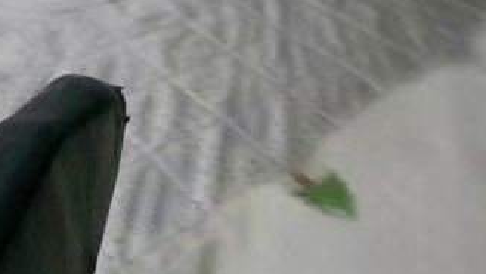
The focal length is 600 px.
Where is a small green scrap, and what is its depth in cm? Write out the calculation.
Location: (325, 193)
Endpoints: (300, 197), (351, 195)
Apparent size = sqrt((351 - 300)^2 + (197 - 195)^2) = 51 px
Physical size ≈ 3.5 cm
Depth = focal length * physical size / apparent size = 600 * 3.5 / 51 = 41.2 cm
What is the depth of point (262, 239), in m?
0.394
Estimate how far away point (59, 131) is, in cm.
7.6
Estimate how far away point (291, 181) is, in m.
0.428
